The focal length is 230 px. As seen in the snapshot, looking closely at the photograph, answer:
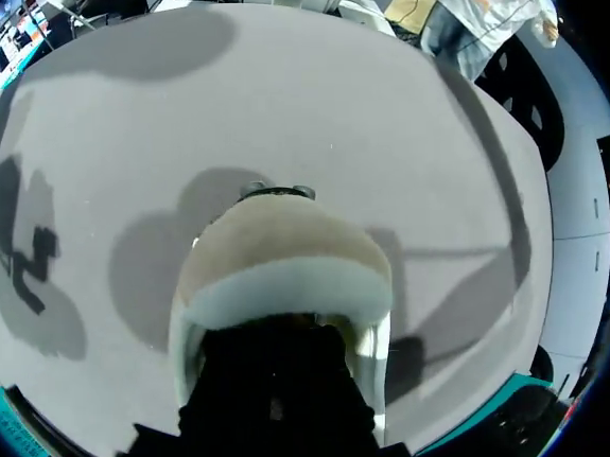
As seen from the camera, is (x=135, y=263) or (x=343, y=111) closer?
(x=135, y=263)

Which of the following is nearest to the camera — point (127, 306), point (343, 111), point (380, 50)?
point (127, 306)

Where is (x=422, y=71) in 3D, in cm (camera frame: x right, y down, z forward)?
(16.4, -20.7, 21.5)

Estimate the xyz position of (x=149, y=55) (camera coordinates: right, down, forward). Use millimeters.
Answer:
(-147, -170, 128)

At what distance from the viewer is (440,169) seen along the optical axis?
199 millimetres

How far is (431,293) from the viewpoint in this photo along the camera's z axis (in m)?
0.183

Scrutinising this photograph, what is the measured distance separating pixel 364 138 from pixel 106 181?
0.699 ft

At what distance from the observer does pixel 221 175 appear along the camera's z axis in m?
0.144

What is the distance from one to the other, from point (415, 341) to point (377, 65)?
11.36 inches

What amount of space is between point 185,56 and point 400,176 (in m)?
0.227

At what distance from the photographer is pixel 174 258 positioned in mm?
131

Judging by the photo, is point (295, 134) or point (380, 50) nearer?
point (295, 134)

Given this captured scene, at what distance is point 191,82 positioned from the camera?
0.140 m

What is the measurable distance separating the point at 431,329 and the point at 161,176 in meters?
0.270

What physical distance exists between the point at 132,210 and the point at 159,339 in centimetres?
9.6

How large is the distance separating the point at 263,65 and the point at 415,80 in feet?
0.604

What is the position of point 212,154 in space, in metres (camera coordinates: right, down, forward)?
(-0.064, -0.053, 0.143)

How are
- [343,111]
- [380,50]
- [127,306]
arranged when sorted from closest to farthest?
[127,306]
[343,111]
[380,50]

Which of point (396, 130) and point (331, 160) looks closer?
point (331, 160)

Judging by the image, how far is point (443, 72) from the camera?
23.3 centimetres

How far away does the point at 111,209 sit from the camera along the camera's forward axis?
0.392 feet

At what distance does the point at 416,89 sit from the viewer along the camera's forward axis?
8.06 inches

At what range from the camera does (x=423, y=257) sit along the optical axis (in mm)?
183
